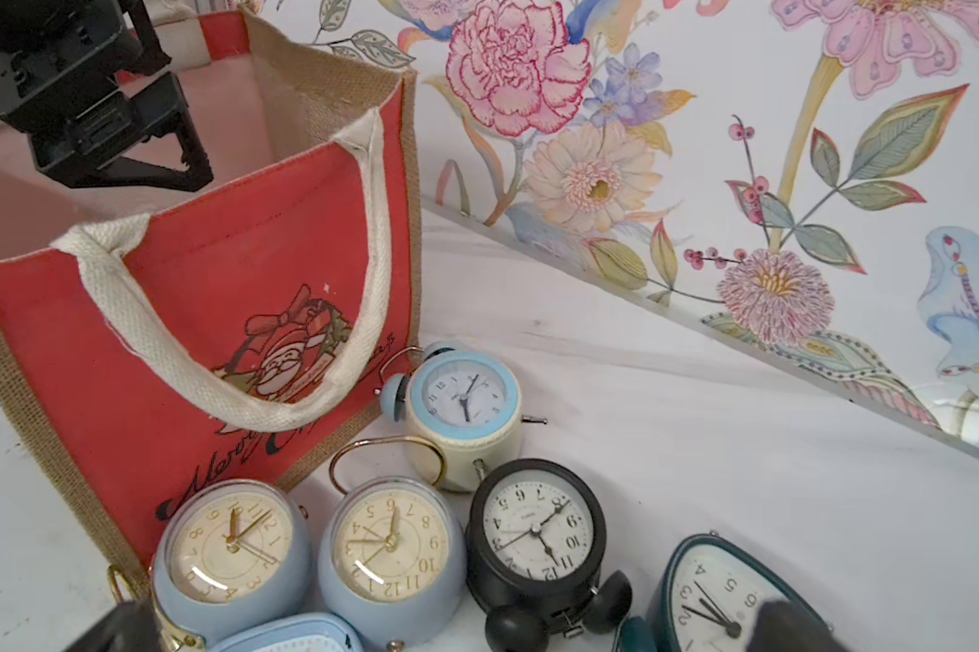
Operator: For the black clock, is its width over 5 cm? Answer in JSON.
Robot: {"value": true}
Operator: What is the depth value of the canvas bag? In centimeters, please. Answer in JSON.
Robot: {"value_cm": 27.4}
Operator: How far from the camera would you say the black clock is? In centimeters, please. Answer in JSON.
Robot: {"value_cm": 35.7}
